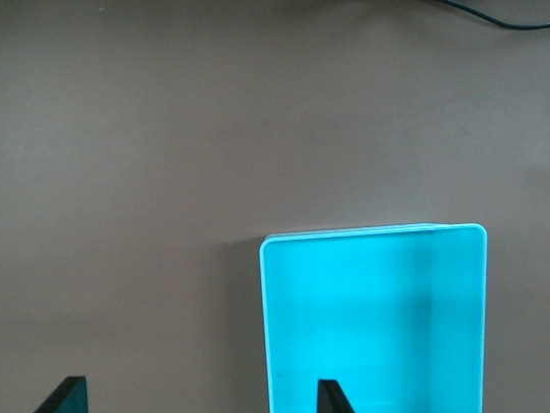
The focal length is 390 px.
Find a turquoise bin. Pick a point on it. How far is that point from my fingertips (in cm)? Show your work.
Where the fingertips would meet: at (205, 388), depth ≈ 16.4 cm
Turquoise bin: at (376, 310), depth ≈ 52.5 cm
Forward = object depth - fingertip depth = 52.5 - 16.4 = 36.1 cm
Right of the fingertips ≈ 20.5 cm
Down from the fingertips ≈ 2.7 cm
Straight-line distance = √(forward² + right² + down²) = √(36.1² + 20.5² + 2.7²) = 41.6 cm
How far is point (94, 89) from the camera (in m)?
0.492
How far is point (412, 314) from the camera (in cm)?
52.4
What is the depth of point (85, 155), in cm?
50.5
